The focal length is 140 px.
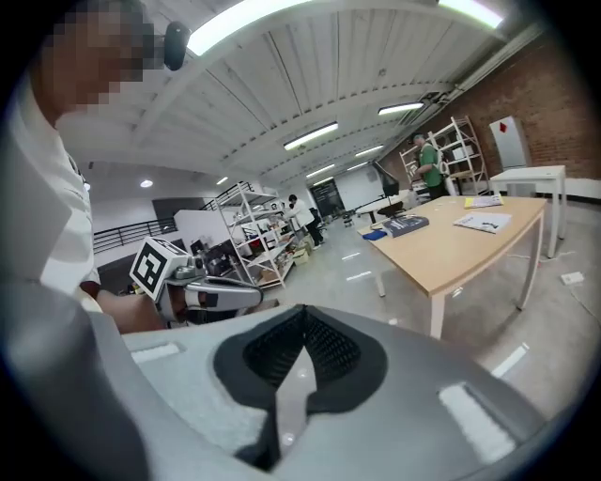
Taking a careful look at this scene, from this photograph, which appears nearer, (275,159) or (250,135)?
(250,135)

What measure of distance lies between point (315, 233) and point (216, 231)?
4.546 metres

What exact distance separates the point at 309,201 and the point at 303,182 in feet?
2.615

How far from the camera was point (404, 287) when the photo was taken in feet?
4.049

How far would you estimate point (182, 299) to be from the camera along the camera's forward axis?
142 mm

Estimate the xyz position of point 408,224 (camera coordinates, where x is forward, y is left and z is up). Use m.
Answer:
(0.716, -0.612, 0.066)

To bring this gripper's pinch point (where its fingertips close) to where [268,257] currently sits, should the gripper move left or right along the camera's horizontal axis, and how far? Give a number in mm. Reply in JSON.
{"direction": "left", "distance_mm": 608}

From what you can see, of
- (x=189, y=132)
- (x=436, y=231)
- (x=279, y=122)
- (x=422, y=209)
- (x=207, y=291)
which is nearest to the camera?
(x=207, y=291)

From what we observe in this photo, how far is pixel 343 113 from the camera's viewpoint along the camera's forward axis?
246.5 cm

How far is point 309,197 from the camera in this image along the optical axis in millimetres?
5534

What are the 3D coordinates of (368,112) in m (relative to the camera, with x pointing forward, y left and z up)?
(2.605, -1.568, 3.010)

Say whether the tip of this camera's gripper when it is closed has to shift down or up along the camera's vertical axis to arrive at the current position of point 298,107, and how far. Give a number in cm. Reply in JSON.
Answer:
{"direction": "up", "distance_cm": 226.1}

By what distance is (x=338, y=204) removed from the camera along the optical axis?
5.434m

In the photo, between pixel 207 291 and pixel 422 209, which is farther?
pixel 422 209

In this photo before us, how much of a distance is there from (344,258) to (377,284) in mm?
1359

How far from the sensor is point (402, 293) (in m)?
1.177

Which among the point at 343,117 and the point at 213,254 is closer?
the point at 343,117

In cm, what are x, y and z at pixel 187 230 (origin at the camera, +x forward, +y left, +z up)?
(592.7, 581.9, 28.8)

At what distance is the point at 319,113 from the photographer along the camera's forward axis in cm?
214.1

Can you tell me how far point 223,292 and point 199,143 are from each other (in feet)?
8.947

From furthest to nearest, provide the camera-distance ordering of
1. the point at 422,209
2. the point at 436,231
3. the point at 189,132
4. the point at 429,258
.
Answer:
the point at 189,132 → the point at 422,209 → the point at 436,231 → the point at 429,258

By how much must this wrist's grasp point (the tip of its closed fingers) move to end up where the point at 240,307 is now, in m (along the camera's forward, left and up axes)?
(0.059, 0.075, -0.040)

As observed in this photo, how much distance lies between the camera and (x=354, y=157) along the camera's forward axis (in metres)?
4.945

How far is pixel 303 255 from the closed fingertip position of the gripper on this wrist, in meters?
3.174

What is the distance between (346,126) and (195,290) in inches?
172.75

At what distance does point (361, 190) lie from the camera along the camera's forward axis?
16.945ft

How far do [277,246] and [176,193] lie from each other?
741.5cm
